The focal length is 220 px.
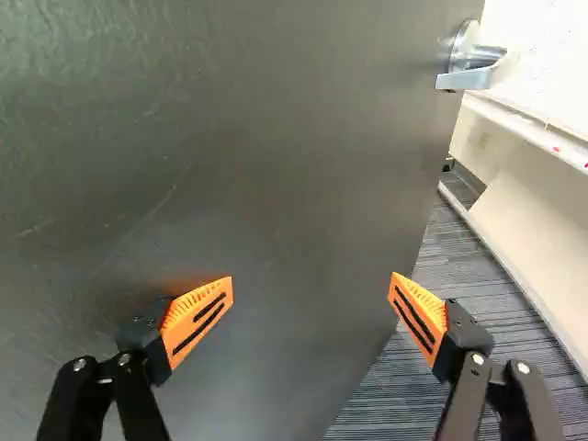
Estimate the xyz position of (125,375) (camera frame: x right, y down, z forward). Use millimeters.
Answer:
(-79, 64, 94)

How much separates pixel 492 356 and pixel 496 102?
1.090 meters

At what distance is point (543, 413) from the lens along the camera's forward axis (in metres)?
0.077

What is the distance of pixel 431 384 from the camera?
0.825 meters

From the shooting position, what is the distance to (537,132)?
0.755 meters

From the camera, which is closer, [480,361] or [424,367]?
[480,361]

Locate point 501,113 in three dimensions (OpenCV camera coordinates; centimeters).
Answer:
(84.1, -49.4, 90.4)

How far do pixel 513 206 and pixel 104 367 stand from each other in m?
1.517

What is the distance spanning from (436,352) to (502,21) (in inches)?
54.85

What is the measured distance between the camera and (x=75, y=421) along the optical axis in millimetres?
76

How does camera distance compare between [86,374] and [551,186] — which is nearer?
[86,374]

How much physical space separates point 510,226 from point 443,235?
12.34 inches

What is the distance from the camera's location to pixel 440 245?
128.5 centimetres

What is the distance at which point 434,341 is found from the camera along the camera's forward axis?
0.391 ft

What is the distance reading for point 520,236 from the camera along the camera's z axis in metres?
1.027

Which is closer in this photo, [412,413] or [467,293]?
[412,413]

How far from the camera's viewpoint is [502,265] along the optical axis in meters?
1.049

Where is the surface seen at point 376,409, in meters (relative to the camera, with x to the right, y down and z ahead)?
(0.273, 0.666, 0.799)

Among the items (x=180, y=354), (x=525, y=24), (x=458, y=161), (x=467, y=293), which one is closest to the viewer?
(x=180, y=354)

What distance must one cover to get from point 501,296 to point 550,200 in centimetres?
46.8

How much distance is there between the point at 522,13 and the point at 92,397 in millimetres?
1418

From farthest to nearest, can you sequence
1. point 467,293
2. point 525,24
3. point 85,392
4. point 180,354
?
point 467,293 → point 525,24 → point 180,354 → point 85,392

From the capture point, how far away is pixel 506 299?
100.5 centimetres
